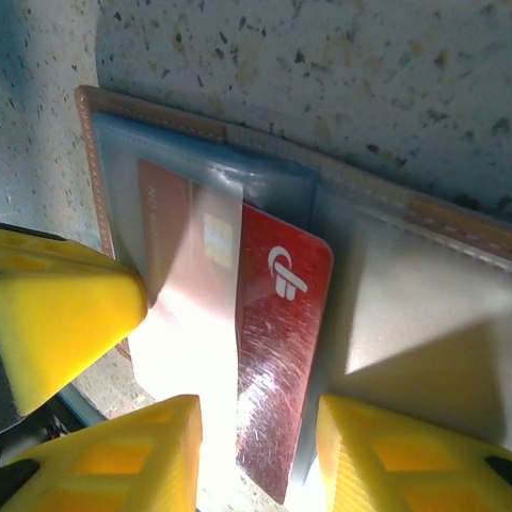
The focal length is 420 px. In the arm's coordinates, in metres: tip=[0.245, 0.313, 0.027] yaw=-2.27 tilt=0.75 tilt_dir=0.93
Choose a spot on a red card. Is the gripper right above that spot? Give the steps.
Red card: at (277, 320)
Spot straight below the gripper: (275, 400)
Gap right in the image ≈ 0.001 m
Gap up in the image ≈ 0.023 m
Image right, in the arm's axes = (cos(yaw), sin(yaw)) = (cos(-2.27), sin(-2.27)) = (-0.644, -0.765)
Image up, in the arm's axes = (-sin(yaw), cos(yaw)) = (0.765, -0.644)
Move = gap right * image right + gap up * image up = 0.001 * (-0.644, -0.765) + 0.023 * (0.765, -0.644) = (0.017, -0.016) m
New position = tip + move = (0.245, 0.313) + (0.017, -0.016) = (0.262, 0.297) m
Distance to move = sqrt(0.017^2 + (-0.016)^2) = 0.023 m
Lined up (within 0.02 m)? 0.023 >= 0.02, so no
